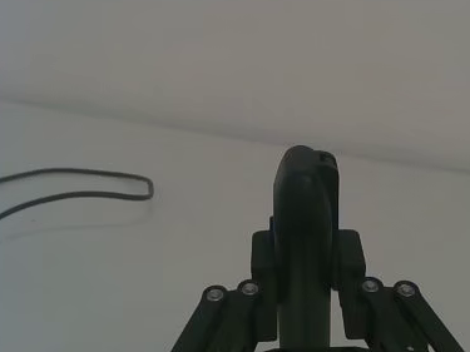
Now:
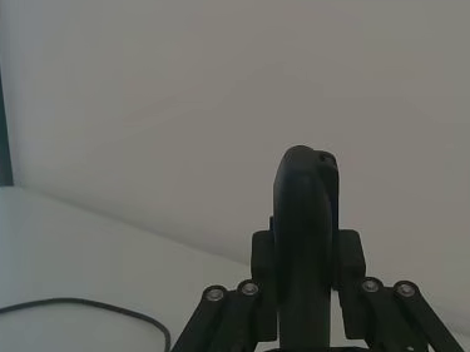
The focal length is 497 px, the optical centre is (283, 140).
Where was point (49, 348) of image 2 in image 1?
[40, 204]
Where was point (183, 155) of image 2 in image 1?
[137, 40]
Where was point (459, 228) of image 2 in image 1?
[388, 72]
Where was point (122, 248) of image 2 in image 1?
[89, 132]
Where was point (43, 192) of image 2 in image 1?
out of view
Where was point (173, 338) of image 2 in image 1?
[150, 188]
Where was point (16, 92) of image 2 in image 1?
out of view
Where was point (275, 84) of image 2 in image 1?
out of view
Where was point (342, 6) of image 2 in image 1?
out of view
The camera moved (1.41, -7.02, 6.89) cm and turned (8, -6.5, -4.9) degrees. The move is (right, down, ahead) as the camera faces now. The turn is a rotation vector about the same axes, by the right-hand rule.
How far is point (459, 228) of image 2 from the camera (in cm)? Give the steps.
In image 1: (388, 72)
Lens distortion: small
Corrected for the turn = (388, 72) rotated by (-8, 6.5, 4.9) degrees = (450, 153)
Disparity in y = 153 − 228 = -75 px
Pixels from centre = 153 − 140 = 13 px
Depth = (focal length × move down − pixels from centre × move ahead) ÷ disparity = (497 × (-7.02) − 13 × 6.89) ÷ (-75) = (-3488.94 − 89.57) ÷ (-75) = -3578.51 ÷ (-75) = 47.7 cm
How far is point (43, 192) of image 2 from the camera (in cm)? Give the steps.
In image 1: out of view, so can't triangulate
Depth by eye ≈ 76.0 cm
